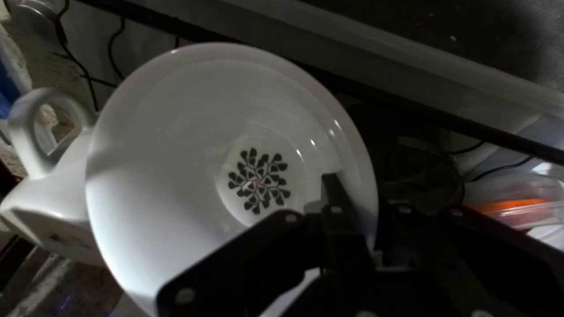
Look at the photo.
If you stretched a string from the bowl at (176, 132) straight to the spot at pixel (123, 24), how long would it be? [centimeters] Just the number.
8.9

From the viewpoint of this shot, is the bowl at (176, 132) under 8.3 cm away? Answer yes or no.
no

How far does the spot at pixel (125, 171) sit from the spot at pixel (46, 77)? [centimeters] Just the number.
27.4

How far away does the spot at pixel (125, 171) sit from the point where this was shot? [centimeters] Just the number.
17.6

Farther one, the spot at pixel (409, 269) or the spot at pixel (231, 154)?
spot at pixel (231, 154)

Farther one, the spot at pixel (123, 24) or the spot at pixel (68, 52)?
spot at pixel (68, 52)

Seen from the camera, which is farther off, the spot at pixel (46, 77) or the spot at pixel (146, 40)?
spot at pixel (46, 77)

